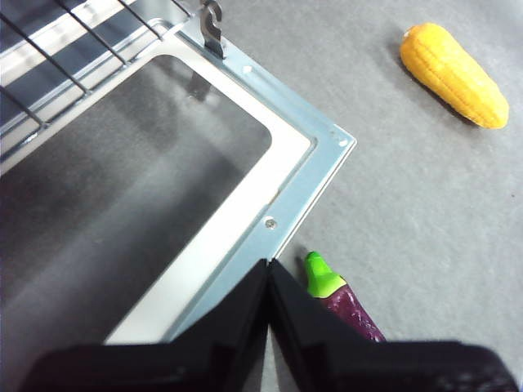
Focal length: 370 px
In the frame, is the eggplant to the right or to the left of the yellow corn cob?
Options: left | right
-> left
Which vertical direction in the image is the yellow corn cob from the eggplant? Answer up or down.
Options: down | up
-> up
